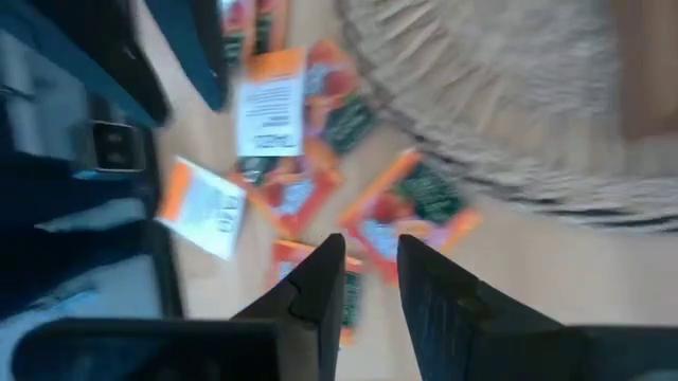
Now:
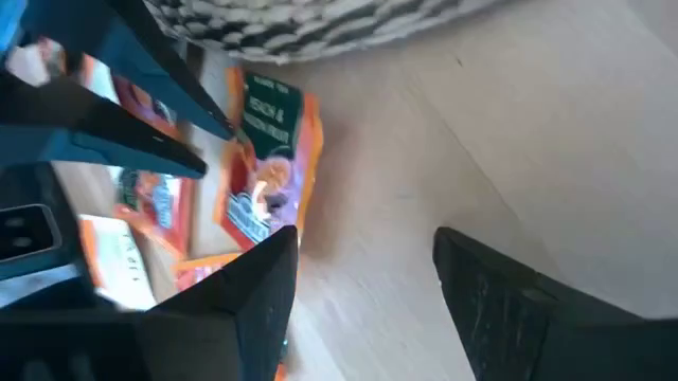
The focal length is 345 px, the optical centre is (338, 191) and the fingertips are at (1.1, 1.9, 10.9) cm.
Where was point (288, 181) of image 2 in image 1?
[430, 238]
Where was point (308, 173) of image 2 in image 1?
[450, 240]
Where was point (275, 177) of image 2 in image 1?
[420, 232]
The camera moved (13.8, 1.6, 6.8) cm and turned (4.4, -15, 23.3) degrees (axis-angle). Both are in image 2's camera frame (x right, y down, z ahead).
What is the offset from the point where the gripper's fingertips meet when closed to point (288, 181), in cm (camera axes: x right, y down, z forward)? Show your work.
In image 1: (430, 238)
Lens distortion: small
Without the rotation = (430, 238) rotated by (-4.4, 15, -23.3) degrees = (555, 206)
Disparity in x = 555 - 288 = 267 px
Pixels from centre = 555 - 338 = 217 px
Depth = (focal length * move right - pixels from centre * move ahead) / disparity = (345 * 13.8 - 217 * 6.8) / 267 = (4761 - 1475.6) / 267 = 3285.4 / 267 = 12.3 cm
Right of the camera = (x - centre x) * depth / focal length = (288 - 338) * 12.3 / 345 = -1.8 cm
Down from the camera = (y - centre y) * depth / focal length = (181 - 191) * 12.3 / 345 = -0.4 cm
From the fingertips = (right, down, depth) - fingertips = (-1.8, -0.4, 12.3) - (1.1, 1.9, 10.9) = (-2.9, -2.3, 1.4) cm
Between the fingers? no
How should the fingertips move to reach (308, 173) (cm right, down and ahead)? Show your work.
In image 1: (450, 240)
Lens distortion: small
Without the rotation = (450, 240) rotated by (-4.4, 15, -23.3) degrees = (579, 200)
Disparity in x = 579 - 308 = 271 px
Pixels from centre = 579 - 338 = 241 px
Depth = (focal length * move right - pixels from centre * move ahead) / disparity = (345 * 13.8 - 241 * 6.8) / 271 = (4761 - 1638.8) / 271 = 3122.2 / 271 = 11.5 cm
Right of the camera = (x - centre x) * depth / focal length = (308 - 338) * 11.5 / 345 = -1.0 cm
Down from the camera = (y - centre y) * depth / focal length = (173 - 191) * 11.5 / 345 = -0.6 cm
From the fingertips = (right, down, depth) - fingertips = (-1.0, -0.6, 11.5) - (1.1, 1.9, 10.9) = (-2.1, -2.5, 0.6) cm
Between the fingers? no
